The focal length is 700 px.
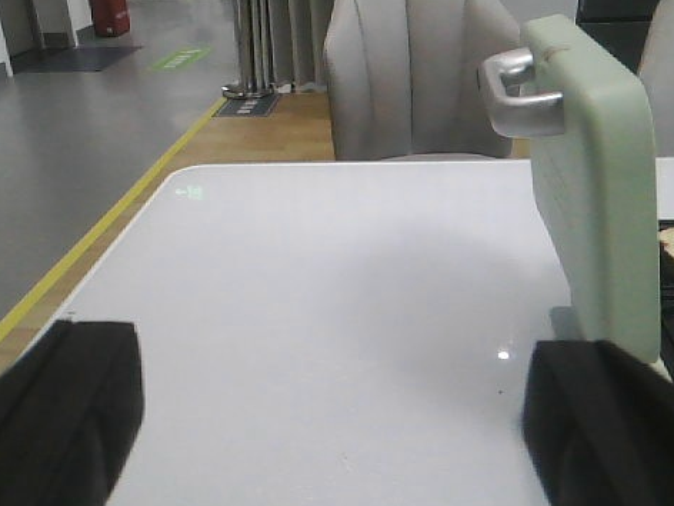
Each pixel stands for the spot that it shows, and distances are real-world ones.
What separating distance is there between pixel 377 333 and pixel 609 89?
301mm

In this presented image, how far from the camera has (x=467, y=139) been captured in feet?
5.794

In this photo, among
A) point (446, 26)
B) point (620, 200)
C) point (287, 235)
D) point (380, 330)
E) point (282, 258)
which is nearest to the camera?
point (620, 200)

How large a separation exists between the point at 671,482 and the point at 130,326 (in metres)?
0.074

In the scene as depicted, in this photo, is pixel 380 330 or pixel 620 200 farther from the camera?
pixel 380 330

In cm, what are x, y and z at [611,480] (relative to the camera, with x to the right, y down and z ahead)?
(3.1, 2.6, 8.1)

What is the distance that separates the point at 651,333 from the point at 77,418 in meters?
0.348

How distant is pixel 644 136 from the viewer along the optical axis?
0.328 meters

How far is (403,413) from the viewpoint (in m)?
0.497

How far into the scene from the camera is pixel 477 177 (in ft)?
2.859

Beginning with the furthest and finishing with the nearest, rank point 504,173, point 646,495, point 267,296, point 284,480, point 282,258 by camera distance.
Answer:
point 504,173
point 282,258
point 267,296
point 284,480
point 646,495

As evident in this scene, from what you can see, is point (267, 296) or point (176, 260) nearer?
point (267, 296)

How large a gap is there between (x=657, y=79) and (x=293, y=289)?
0.912 meters

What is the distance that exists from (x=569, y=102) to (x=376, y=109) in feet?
4.524

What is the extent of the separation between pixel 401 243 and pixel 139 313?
0.269 m

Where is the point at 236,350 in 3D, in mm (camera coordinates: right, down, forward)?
(-81, 79, 572)

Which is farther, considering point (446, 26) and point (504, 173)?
point (446, 26)

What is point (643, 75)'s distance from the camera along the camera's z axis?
4.082 feet

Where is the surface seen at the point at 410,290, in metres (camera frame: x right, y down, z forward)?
(0.067, 0.034, 0.642)

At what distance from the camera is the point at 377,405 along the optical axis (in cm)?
50.6

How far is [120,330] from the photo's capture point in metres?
0.103

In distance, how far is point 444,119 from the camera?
5.781 feet

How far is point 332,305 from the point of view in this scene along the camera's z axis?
0.626m
